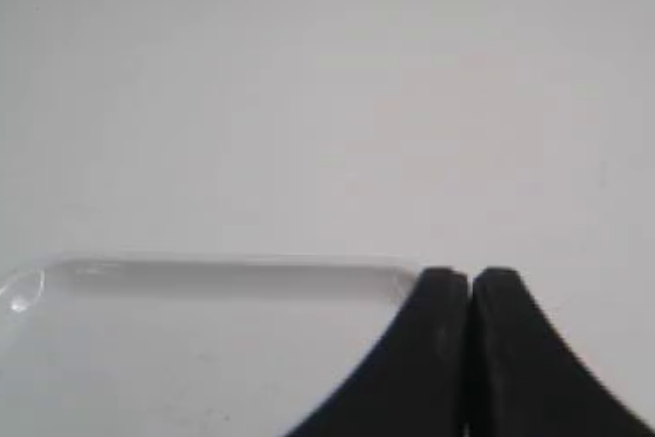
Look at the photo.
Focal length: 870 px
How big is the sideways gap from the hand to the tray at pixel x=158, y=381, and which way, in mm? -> Left: 114 millimetres.
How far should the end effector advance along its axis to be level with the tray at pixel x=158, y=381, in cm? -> Around 18.4 centimetres.
